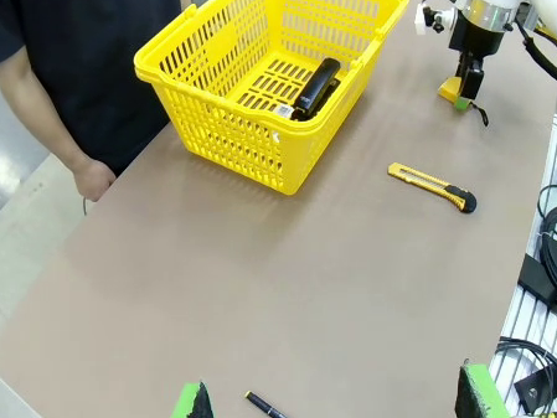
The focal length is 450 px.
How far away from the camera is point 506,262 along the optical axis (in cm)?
59.0

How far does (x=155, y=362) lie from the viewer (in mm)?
515

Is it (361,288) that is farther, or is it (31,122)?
(31,122)

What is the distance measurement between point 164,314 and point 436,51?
714 millimetres

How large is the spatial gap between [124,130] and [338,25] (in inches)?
16.82

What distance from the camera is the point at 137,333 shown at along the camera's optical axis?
21.09 inches

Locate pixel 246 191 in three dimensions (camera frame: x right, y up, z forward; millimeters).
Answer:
(-47, 25, 649)

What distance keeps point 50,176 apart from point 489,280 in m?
1.771

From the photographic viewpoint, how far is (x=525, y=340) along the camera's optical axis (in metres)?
0.642

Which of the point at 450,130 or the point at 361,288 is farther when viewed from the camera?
the point at 450,130

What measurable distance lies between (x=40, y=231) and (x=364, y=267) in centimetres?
149.4

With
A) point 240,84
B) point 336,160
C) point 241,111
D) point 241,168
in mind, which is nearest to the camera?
point 241,111

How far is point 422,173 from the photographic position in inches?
26.50

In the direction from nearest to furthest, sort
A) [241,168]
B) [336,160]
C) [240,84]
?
[241,168]
[336,160]
[240,84]

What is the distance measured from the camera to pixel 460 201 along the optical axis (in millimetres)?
633

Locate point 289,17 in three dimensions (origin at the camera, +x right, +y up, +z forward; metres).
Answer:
(0.016, 0.337, 0.745)

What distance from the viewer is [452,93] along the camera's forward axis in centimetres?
74.9

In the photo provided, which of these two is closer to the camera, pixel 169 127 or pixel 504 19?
pixel 504 19

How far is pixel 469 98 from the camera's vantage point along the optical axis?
2.286 feet

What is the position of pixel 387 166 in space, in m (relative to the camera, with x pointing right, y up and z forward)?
(0.167, 0.066, 0.678)

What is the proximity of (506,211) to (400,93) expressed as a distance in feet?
0.924

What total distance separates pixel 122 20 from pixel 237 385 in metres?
0.573

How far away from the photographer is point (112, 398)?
1.605 ft
